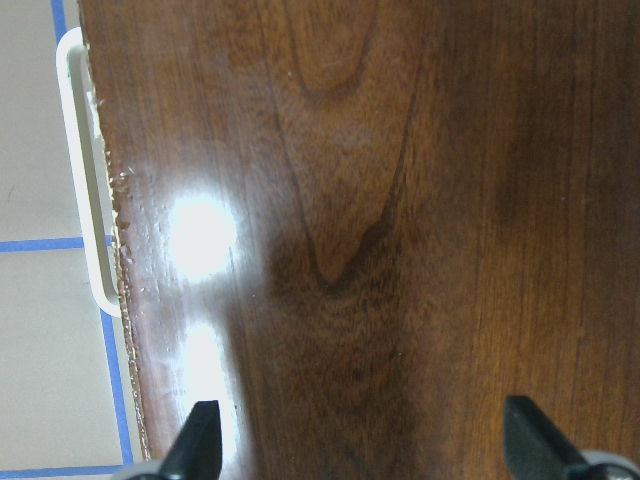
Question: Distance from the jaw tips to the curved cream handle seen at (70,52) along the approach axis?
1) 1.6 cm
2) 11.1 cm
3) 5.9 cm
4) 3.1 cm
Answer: 2)

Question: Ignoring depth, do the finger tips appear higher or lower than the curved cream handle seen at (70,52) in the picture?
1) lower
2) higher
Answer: 1)

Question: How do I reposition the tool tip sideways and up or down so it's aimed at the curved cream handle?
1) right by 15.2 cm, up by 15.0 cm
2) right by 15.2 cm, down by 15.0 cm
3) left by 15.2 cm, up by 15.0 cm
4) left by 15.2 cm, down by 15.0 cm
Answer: 3)

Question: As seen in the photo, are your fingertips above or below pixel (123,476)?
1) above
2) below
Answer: 1)

